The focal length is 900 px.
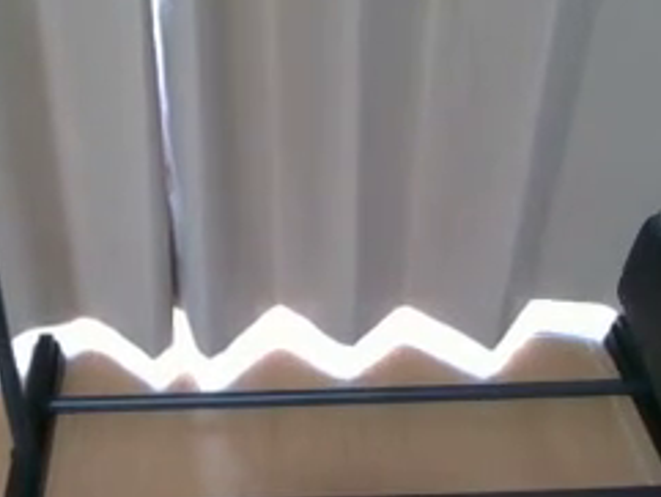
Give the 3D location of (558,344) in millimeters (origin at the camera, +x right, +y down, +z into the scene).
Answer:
(292, 126, 1215)

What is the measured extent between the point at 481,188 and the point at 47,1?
512 millimetres

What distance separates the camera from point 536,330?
1226 mm

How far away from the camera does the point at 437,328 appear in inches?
47.06

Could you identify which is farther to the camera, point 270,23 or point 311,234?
point 311,234

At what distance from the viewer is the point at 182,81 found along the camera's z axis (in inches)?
36.41

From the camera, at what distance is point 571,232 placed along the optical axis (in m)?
1.14

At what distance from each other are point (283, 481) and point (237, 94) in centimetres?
43.9

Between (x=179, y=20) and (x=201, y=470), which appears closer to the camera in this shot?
(x=179, y=20)

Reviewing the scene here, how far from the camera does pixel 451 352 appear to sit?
1189 mm

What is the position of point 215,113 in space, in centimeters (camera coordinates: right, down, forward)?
(-12.7, -14.4, 96.6)

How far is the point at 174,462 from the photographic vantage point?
1042 mm

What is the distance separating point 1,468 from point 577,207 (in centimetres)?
75.4

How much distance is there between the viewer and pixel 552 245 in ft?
3.80

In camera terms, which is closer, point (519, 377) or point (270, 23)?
point (270, 23)

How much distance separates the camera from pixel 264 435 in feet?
3.54

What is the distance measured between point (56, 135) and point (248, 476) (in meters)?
0.45

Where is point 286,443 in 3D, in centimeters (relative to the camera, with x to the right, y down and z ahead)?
(-5.6, 23.3, 107.2)

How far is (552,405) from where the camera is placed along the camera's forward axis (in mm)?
1138

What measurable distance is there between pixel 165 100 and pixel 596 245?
1.858 feet

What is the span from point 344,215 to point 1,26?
42.4cm
